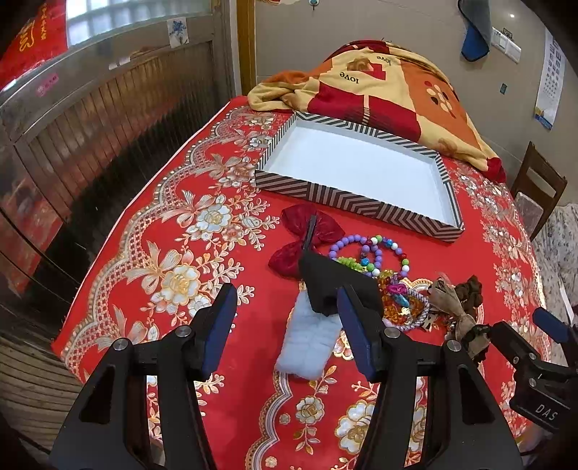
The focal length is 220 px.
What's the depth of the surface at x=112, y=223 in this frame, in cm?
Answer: Approximately 37.8cm.
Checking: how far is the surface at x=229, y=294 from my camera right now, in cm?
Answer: I'd estimate 10.7cm.
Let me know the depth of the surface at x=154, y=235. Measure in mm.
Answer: Close to 279mm.
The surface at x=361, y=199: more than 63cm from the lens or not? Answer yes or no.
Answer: no
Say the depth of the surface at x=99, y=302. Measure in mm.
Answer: Somewhere near 214mm.
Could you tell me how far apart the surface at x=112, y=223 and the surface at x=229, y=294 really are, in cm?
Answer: Looks like 44.6cm.
